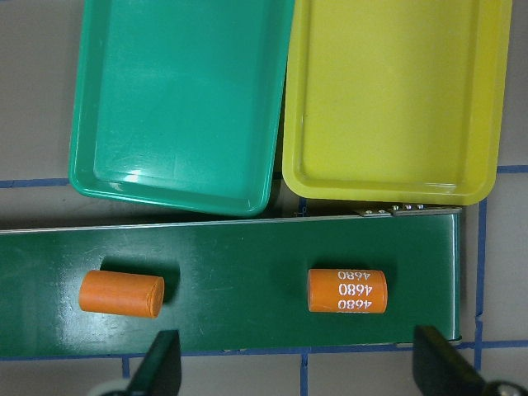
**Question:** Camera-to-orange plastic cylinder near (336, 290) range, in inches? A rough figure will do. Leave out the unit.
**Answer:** 16

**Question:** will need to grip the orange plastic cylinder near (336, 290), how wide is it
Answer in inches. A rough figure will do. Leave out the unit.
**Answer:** 2

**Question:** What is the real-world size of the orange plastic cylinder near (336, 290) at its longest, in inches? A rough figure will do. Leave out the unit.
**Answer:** 3

